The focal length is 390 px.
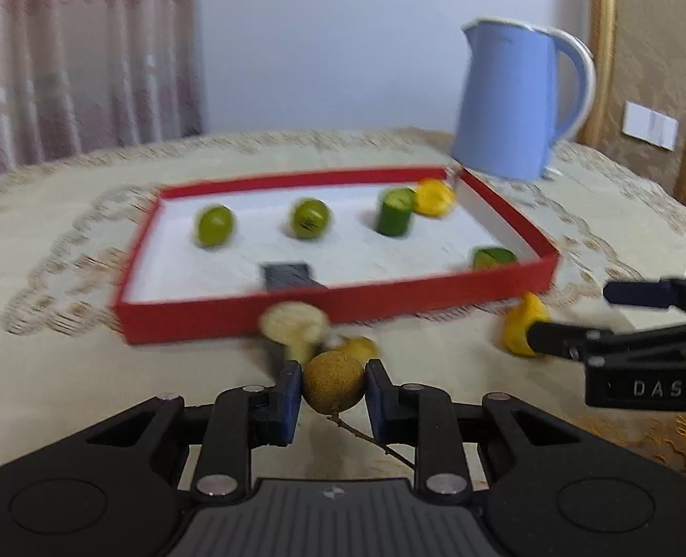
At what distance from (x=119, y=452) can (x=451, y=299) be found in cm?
22.3

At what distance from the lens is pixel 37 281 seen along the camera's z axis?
268mm

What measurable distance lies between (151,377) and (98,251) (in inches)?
7.10

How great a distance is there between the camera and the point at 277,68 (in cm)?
115.9

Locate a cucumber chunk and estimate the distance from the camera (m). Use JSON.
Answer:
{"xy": [396, 212], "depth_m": 0.324}

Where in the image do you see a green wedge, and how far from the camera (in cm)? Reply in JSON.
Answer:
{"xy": [492, 256], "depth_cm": 26.6}

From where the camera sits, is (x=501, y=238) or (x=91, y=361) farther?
(x=501, y=238)

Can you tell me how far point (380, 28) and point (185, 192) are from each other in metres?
1.05

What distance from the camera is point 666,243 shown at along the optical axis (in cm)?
37.6

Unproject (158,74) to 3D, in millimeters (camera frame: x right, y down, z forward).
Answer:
(-606, -674, 1060)

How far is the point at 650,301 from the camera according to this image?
0.585 ft

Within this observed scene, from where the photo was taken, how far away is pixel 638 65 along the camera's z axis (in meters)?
0.66

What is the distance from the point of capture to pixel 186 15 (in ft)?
3.40

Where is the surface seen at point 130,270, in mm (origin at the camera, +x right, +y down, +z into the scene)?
(-148, -6, 244)

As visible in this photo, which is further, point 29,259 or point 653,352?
point 29,259

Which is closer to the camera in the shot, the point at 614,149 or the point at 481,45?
the point at 481,45

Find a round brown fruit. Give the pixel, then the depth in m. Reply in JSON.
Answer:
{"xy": [334, 381], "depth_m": 0.124}

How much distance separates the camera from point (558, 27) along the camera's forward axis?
2.545ft

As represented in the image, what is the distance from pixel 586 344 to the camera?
0.516ft

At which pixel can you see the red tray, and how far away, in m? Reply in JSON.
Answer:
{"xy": [387, 301], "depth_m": 0.238}

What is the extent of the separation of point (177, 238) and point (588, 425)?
34.3 cm
